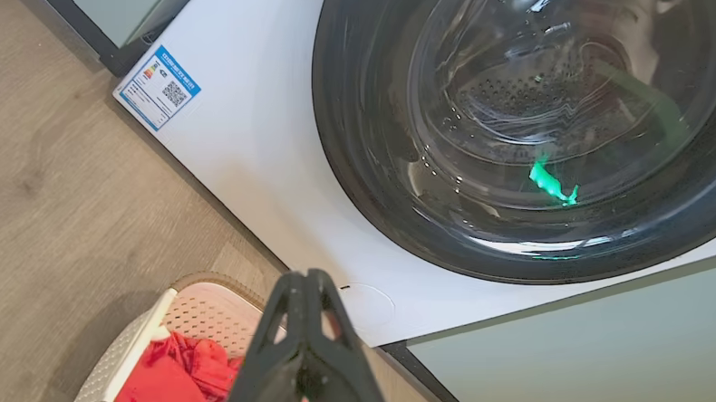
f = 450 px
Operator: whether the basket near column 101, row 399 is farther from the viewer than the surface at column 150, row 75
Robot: No.
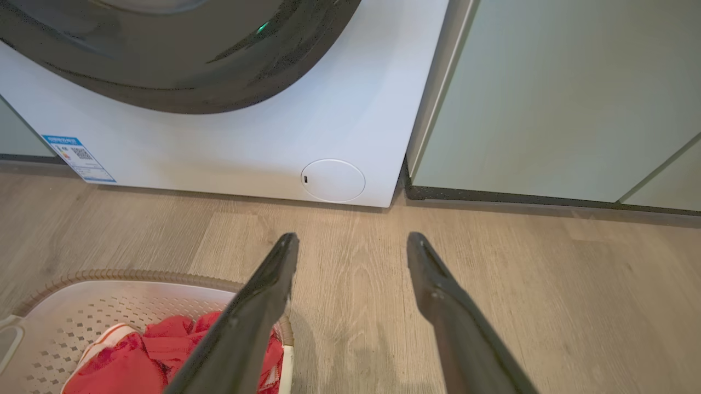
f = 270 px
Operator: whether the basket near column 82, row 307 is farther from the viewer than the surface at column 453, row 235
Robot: No.
